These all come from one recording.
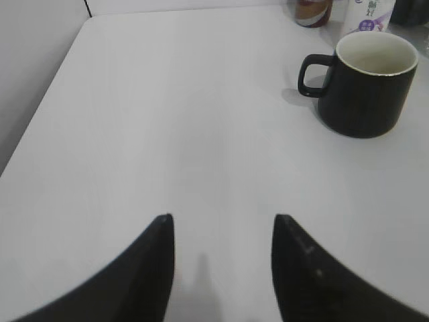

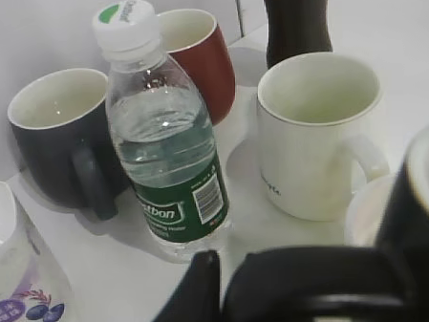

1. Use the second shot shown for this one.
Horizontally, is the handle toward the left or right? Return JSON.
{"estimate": "left"}
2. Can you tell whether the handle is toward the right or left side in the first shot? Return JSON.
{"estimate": "right"}
